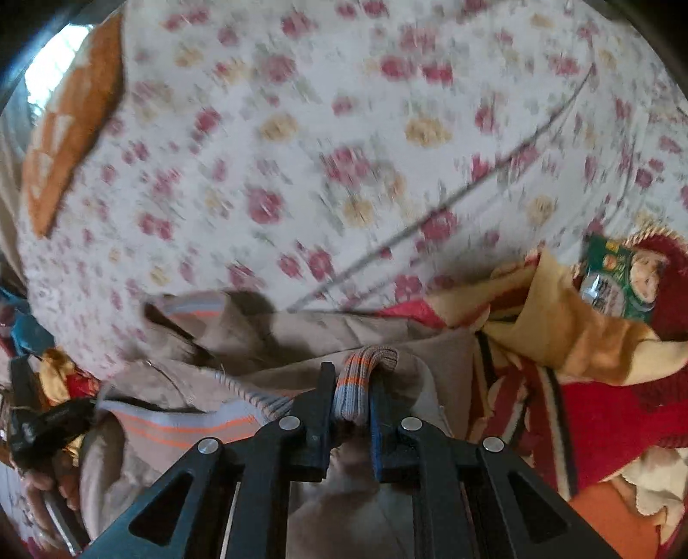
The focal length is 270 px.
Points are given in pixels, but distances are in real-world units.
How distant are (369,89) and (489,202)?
4.38 inches

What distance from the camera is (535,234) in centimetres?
15.2

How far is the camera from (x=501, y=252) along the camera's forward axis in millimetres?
165

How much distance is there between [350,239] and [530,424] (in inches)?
6.27

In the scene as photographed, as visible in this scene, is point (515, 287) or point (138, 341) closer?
point (515, 287)

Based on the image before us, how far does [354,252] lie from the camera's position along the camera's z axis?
176 mm

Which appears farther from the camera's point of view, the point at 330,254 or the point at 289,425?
the point at 330,254

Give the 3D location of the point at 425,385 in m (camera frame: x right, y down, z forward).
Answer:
(0.035, 0.036, 0.109)

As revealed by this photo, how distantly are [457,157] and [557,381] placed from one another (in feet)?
0.481

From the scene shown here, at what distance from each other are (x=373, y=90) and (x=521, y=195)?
0.122 meters

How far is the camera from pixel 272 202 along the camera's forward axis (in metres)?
0.172

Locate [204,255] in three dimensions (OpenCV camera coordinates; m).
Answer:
(-0.117, -0.040, 0.196)

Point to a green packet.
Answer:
[619, 280]

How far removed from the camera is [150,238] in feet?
0.670

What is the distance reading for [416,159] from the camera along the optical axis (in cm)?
14.4

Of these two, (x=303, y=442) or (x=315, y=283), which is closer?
(x=303, y=442)

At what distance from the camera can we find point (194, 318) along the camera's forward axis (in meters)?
0.195

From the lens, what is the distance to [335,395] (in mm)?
96
